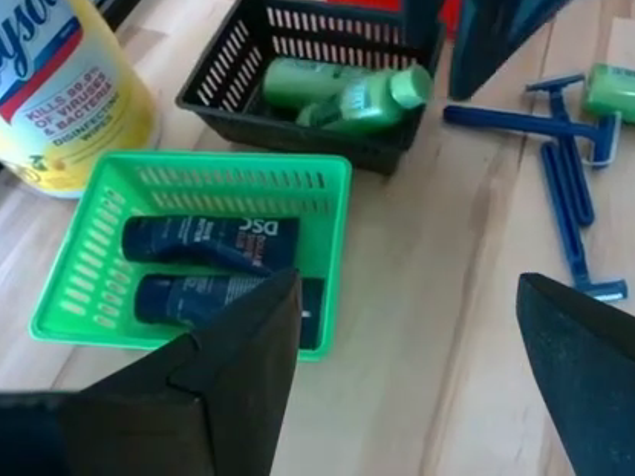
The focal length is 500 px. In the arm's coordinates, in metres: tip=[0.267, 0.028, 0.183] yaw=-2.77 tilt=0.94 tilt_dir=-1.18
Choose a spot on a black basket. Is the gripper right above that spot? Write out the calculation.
Black basket: pixel (254, 39)
Spot straight below the gripper: (396, 434)
Error right in the image ~ -0.100 m
Error up in the image ~ 0.271 m
Image right, in the arm's axes = (cos(yaw), sin(yaw)) = (cos(-2.77), sin(-2.77)) = (-0.932, -0.363)
Image up, in the arm's axes = (-sin(yaw), cos(yaw)) = (0.363, -0.932)
Move = error right * image right + error up * image up = -0.100 * (-0.932, -0.363) + 0.271 * (0.363, -0.932) = (0.192, -0.216) m
Goal = tip + move = (0.267, 0.028) + (0.192, -0.216) = (0.459, -0.188) m
Distance to move = sqrt(0.192**2 + (-0.216)**2) = 0.289 m
Lined up (within 0.02 m)? 0.289 >= 0.02, so no
